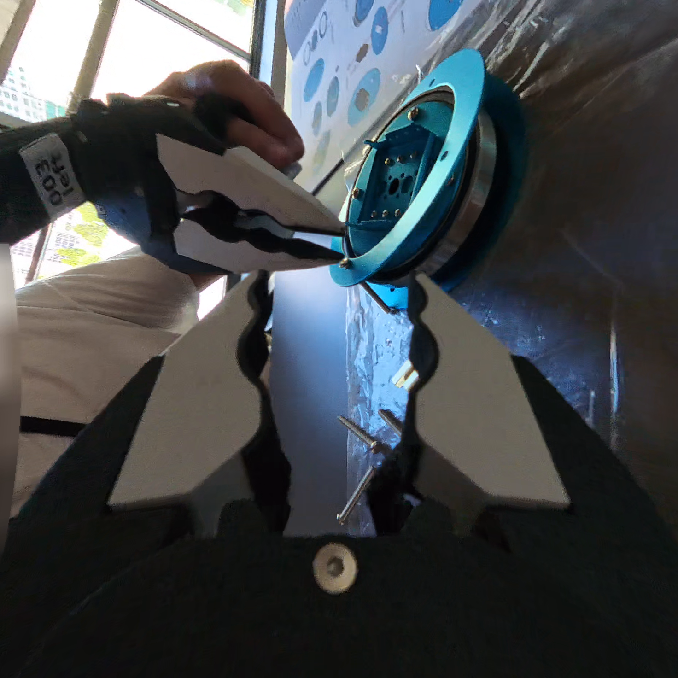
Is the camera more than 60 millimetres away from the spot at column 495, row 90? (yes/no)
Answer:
Yes
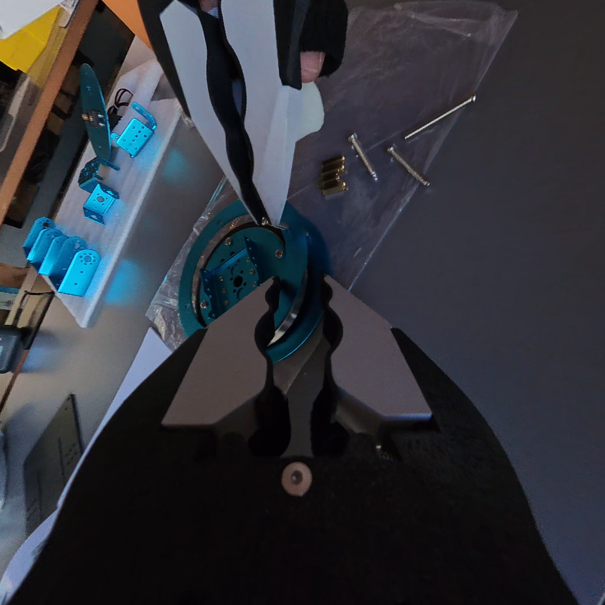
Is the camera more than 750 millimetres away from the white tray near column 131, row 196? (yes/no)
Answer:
No
